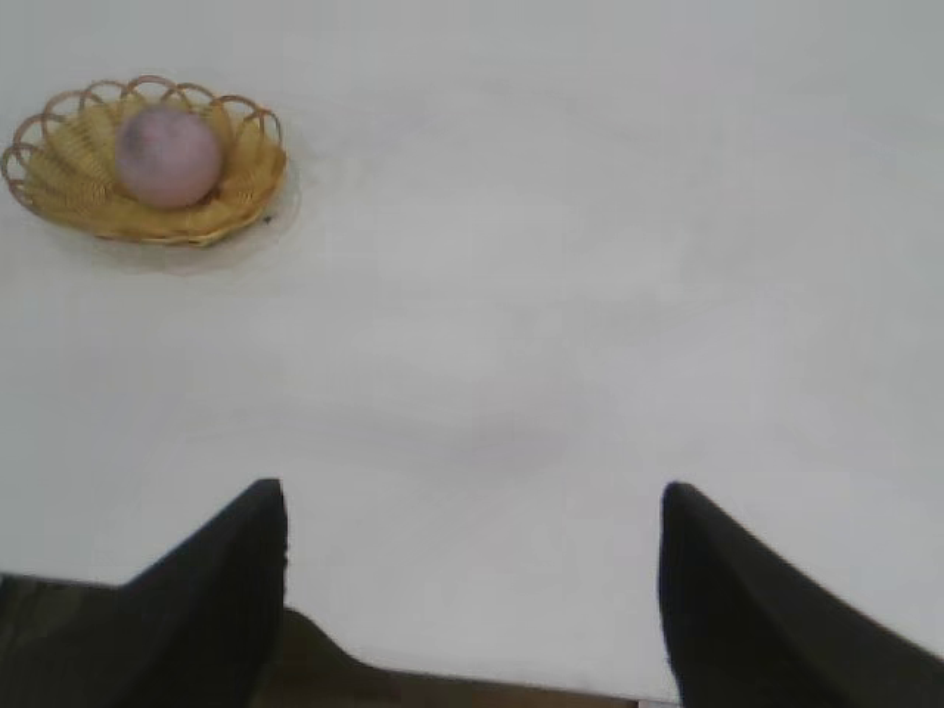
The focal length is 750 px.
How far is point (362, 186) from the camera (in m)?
0.50
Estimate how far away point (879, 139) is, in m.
0.51
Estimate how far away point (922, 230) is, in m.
0.47
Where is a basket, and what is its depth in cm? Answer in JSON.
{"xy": [59, 179], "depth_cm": 49.0}
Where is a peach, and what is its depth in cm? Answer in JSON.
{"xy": [168, 154], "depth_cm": 45.8}
